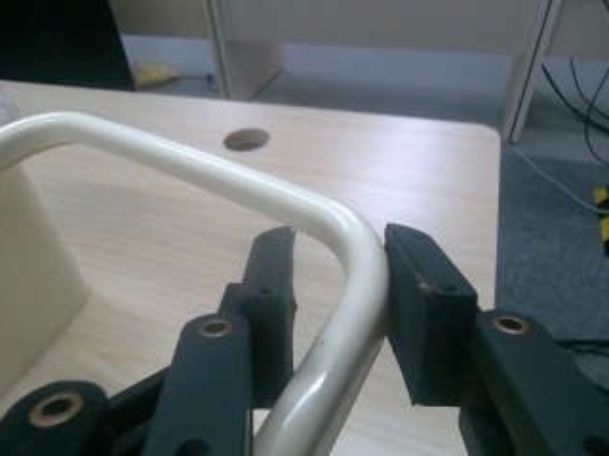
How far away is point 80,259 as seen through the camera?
0.318 meters

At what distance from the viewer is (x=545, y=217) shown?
127.5 cm

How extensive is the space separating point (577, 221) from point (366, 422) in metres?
1.316

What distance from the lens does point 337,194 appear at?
14.18 inches

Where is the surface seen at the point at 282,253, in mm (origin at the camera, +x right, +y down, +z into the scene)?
(-5, 6, 91)

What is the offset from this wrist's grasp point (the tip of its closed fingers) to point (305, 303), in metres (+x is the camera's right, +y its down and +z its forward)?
(-0.007, 0.041, 0.161)

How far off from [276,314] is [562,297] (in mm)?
1200

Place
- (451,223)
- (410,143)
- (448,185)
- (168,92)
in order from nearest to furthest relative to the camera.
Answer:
1. (451,223)
2. (448,185)
3. (410,143)
4. (168,92)

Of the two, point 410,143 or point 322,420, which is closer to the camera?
point 322,420

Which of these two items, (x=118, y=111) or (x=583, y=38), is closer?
(x=118, y=111)

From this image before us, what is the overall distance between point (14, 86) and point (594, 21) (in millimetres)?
1487

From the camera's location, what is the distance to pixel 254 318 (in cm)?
7.4

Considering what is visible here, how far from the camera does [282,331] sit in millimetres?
75

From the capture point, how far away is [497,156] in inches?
15.29

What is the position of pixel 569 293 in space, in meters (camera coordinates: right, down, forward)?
(0.683, 0.169, 1.064)

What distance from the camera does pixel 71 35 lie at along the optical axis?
4.314ft

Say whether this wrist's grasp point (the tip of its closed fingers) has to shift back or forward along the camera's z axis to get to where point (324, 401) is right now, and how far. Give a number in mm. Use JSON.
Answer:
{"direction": "back", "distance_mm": 42}

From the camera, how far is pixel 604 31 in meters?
1.230

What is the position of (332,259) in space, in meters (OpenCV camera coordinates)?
(0.020, 0.023, 0.302)

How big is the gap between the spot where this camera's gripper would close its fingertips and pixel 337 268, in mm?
185

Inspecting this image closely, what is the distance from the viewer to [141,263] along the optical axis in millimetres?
312

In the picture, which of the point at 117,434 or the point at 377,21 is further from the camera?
the point at 377,21

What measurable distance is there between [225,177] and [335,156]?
0.953 feet

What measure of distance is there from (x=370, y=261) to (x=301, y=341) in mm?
173

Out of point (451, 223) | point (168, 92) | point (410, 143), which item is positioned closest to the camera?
point (451, 223)

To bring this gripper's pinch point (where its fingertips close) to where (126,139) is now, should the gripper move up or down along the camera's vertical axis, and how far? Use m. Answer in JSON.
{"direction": "up", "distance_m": 0.041}

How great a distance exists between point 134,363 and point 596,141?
1.816 meters
